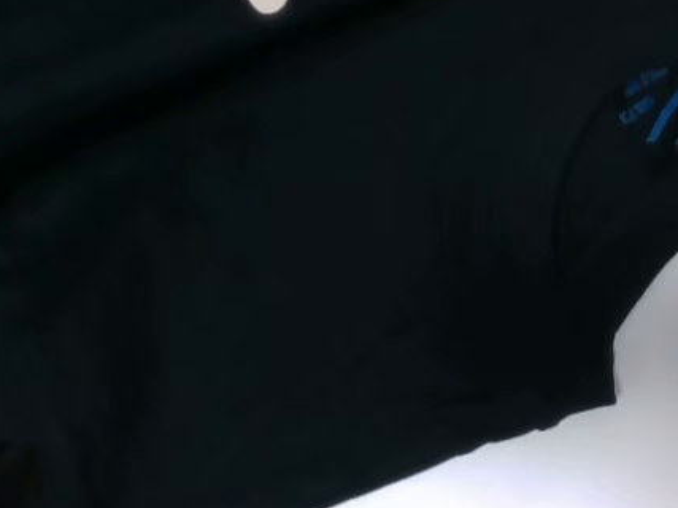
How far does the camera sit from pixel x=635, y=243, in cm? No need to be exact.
32 centimetres
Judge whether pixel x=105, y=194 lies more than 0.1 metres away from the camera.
Yep
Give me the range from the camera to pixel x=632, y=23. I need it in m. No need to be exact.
0.31 metres
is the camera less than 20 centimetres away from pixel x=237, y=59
Nope
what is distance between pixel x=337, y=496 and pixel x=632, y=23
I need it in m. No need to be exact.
0.18 metres
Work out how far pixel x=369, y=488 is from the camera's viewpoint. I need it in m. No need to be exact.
0.31 metres
